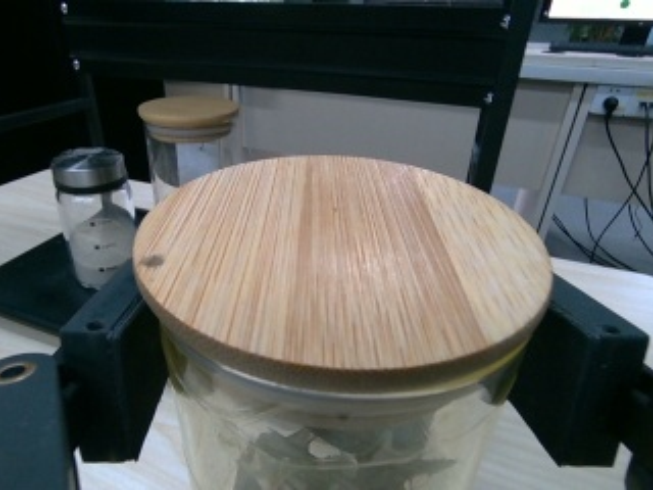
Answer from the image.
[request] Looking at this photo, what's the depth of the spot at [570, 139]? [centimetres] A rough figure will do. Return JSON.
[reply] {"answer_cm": 144}
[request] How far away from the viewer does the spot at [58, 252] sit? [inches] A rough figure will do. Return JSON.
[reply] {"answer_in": 16}
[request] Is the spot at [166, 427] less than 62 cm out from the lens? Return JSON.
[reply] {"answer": true}
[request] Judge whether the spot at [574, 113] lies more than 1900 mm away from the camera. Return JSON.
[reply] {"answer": false}
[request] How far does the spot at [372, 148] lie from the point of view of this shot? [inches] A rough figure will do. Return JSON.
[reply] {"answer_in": 65}
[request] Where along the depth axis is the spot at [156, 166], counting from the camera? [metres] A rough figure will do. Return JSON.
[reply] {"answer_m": 0.29}
